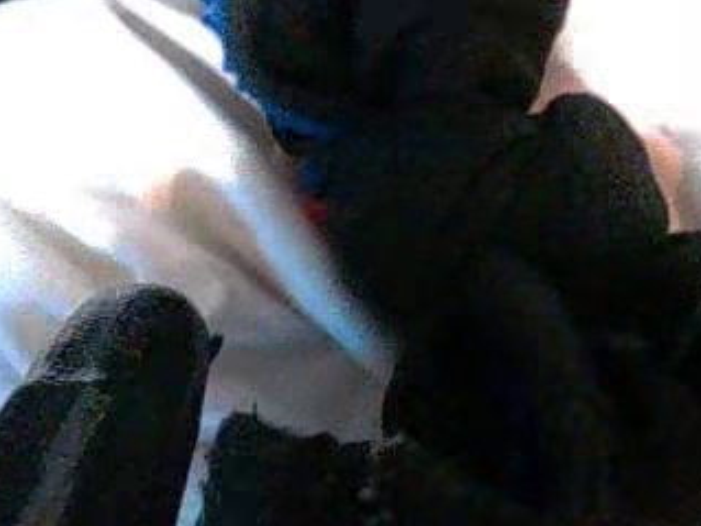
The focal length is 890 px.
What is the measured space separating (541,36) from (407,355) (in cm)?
5.0

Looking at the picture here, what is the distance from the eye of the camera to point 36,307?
12.5cm

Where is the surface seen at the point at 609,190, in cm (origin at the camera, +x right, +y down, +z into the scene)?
(3.2, -0.9, 10.9)

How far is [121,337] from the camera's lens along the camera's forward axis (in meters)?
0.085

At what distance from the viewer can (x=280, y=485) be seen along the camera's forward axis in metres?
0.078

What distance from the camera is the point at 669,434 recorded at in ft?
0.302

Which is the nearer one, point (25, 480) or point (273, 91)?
point (25, 480)

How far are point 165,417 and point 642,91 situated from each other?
107 mm

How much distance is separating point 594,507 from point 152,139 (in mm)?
86

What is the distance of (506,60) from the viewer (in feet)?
0.380

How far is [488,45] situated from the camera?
11.5cm

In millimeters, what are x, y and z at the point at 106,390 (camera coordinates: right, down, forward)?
(-21, 11, 76)

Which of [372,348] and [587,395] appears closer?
[587,395]

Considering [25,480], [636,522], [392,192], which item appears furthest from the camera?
[392,192]

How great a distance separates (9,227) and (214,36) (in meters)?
0.041

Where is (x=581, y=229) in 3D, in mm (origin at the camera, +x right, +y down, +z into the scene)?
(29, -4, 108)

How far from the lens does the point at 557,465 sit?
76mm

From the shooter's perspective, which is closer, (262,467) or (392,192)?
(262,467)

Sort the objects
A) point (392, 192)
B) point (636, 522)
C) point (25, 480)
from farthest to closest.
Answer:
point (392, 192) → point (636, 522) → point (25, 480)

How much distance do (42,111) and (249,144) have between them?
1.17 inches

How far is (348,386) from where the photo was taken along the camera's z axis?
5.04 inches

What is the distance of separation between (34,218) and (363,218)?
0.049 m

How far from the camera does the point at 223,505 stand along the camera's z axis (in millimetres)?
80
